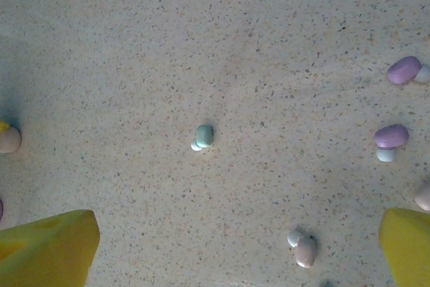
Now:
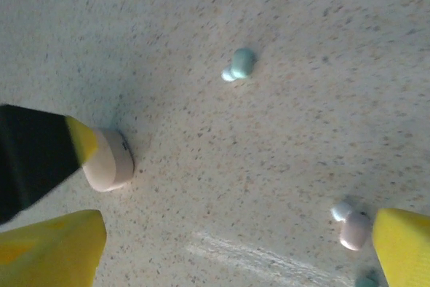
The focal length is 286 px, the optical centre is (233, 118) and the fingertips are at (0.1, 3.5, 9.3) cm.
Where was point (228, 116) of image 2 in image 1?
[202, 178]
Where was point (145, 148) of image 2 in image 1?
[143, 214]
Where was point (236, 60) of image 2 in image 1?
[199, 134]
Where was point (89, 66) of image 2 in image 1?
[90, 153]
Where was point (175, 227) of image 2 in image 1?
[177, 277]
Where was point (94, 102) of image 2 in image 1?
[98, 182]
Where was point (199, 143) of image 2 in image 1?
[184, 202]
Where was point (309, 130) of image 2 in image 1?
[261, 178]
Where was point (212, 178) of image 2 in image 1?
[198, 229]
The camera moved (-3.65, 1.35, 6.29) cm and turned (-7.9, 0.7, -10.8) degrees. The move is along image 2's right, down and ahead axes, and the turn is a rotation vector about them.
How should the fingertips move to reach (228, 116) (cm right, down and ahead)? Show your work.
Same point in image 1: (202, 178)
Lens distortion: small
Corrected for the turn = (202, 178) rotated by (7.9, -0.7, 10.8) degrees = (192, 131)
Parallax in x = 192 - 228 = -36 px
Pixels from centre = 192 - 233 = -41 px
Depth = (focal length * move right - pixels from centre * move ahead) / parallax = (286 * (-3.65) - (-41) * 6.29) / (-36) = (-1043.9 - (-257.89)) / (-36) = -786.01 / (-36) = 21.8 cm
Right of the camera = (x - centre x) * depth / focal length = (228 - 233) * 21.8 / 286 = -0.4 cm
Down from the camera = (y - centre y) * depth / focal length = (116 - 118) * 21.8 / 286 = -0.2 cm
From the fingertips = (right, down, depth) - fingertips = (-0.4, -0.2, 21.8) - (0.1, 3.5, 9.3) = (-0.5, -3.7, 12.5) cm
Between the fingers? no
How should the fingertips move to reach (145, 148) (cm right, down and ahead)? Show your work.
Same point in image 1: (143, 214)
Lens distortion: small
Corrected for the turn = (143, 214) rotated by (7.9, -0.7, 10.8) degrees = (130, 154)
Parallax in x = 130 - 145 = -15 px
Pixels from centre = 130 - 233 = -103 px
Depth = (focal length * move right - pixels from centre * move ahead) / parallax = (286 * (-3.65) - (-103) * 6.29) / (-15) = (-1043.9 - (-647.87)) / (-15) = -396.03 / (-15) = 26.4 cm
Right of the camera = (x - centre x) * depth / focal length = (145 - 233) * 26.4 / 286 = -8.1 cm
Down from the camera = (y - centre y) * depth / focal length = (148 - 118) * 26.4 / 286 = 2.8 cm
From the fingertips = (right, down, depth) - fingertips = (-8.1, 2.8, 26.4) - (0.1, 3.5, 9.3) = (-8.2, -0.7, 17.1) cm
Between the fingers? no
